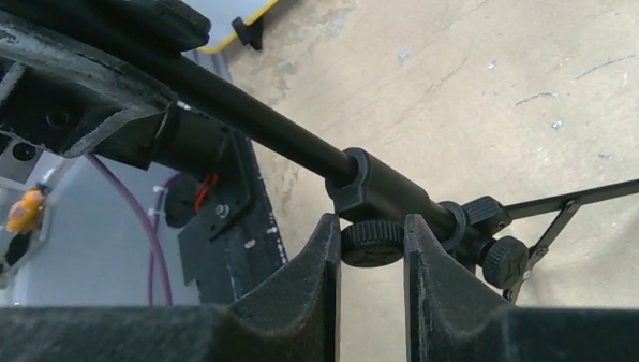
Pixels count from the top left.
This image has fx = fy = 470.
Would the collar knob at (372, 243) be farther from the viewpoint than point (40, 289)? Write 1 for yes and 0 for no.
0
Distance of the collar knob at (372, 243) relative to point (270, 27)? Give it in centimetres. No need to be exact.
About 46 cm
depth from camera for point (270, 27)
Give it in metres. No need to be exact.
About 0.55 m
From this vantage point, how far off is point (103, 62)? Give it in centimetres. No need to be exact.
About 10 cm
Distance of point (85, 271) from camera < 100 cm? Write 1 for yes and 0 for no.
1
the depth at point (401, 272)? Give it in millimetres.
About 318 mm
